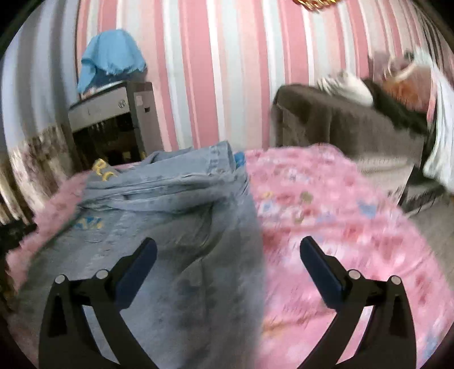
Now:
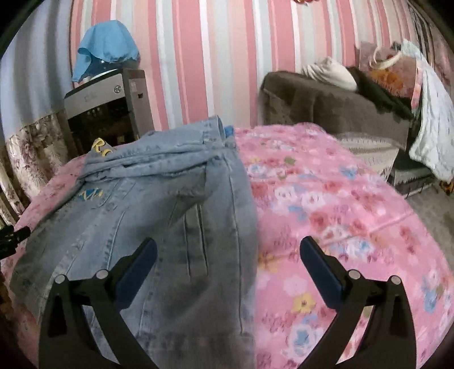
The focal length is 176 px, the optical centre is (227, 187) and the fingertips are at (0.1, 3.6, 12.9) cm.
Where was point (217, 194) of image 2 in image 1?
[223, 244]
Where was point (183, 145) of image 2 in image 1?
[188, 177]
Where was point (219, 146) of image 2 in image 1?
[228, 179]
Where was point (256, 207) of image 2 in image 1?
[265, 263]
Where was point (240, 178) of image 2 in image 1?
[250, 222]
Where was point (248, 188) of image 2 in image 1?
[259, 234]
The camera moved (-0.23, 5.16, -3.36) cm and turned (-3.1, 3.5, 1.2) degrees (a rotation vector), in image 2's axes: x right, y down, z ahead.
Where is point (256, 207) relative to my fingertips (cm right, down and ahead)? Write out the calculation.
In image 1: (265, 263)
Lens distortion: too large to triangulate
Depth by eye ≈ 22.6 cm
Right of the camera = (x − centre x) × depth ÷ focal length = (256 − 227) × 22.6 ÷ 176 = 3.7 cm
Down from the camera = (y − centre y) × depth ÷ focal length = (207 − 187) × 22.6 ÷ 176 = 2.6 cm
From the fingertips = (right, down, depth) − fingertips = (3.7, 2.6, 22.6) − (0.1, 3.6, 12.9) = (3.6, -1.0, 9.7) cm
Is that point where the fingertips would close? no
